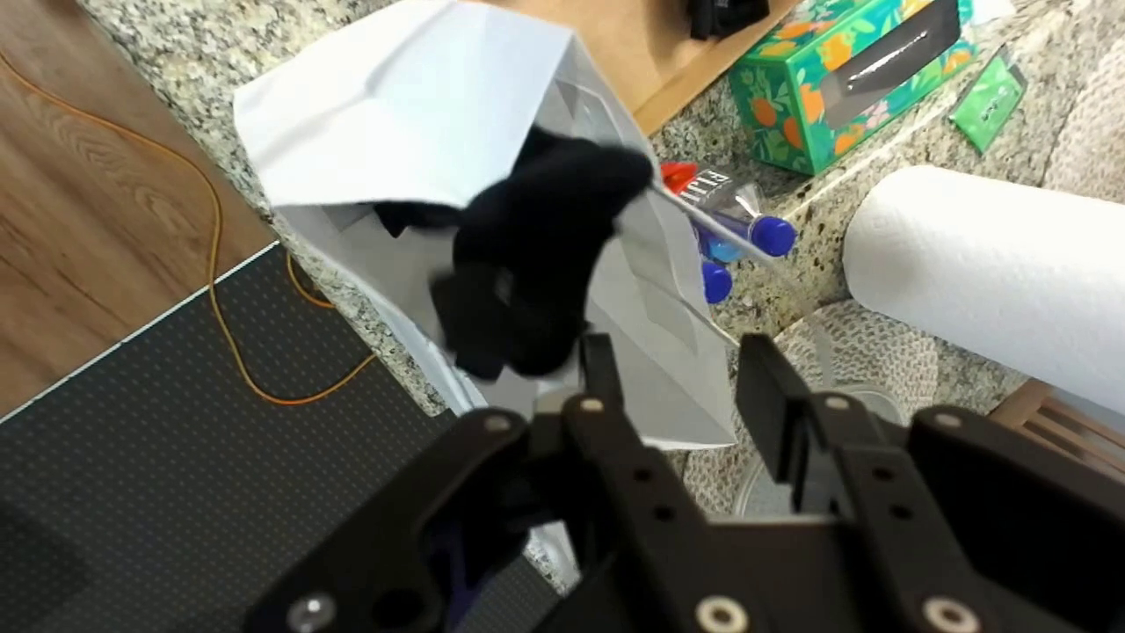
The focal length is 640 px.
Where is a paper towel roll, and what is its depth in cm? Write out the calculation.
Location: (986, 258)
Opposite edges: (973, 351), (1040, 189)
Size in the image = √((1040 - 973)² + (351 - 189)²) = 175 px
Physical size ≈ 14.2 cm
Depth = focal length × physical size / size in the image = 640 × 14.2 / 175 = 51.9 cm
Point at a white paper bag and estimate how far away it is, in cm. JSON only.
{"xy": [392, 117], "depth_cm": 30.7}
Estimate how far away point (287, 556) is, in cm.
156.4
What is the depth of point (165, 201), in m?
1.21
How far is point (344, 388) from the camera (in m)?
1.47
